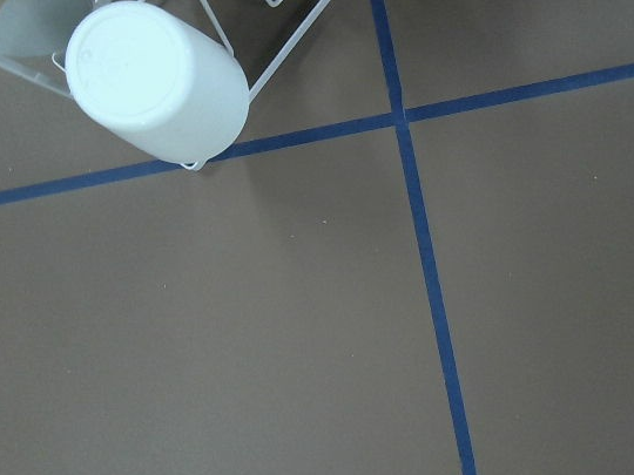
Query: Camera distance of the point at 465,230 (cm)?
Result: 38.8 cm.
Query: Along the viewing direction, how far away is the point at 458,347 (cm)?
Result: 39.2 cm.
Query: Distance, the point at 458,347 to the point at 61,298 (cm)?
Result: 29.7 cm.
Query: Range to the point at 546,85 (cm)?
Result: 37.9 cm.
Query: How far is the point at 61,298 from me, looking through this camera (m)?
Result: 0.418 m.
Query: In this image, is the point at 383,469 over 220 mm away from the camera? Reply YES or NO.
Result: YES.
